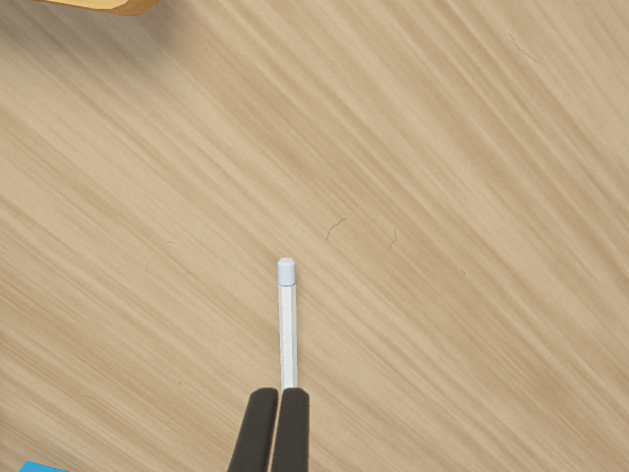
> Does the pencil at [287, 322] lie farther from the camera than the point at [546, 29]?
Yep.
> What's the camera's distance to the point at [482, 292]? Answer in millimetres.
183 millimetres.
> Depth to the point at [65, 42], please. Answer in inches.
6.1 inches.
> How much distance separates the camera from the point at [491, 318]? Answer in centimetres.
18.7 centimetres.
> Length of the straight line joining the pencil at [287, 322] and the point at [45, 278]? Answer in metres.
0.104 metres.
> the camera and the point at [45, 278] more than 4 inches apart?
Yep.
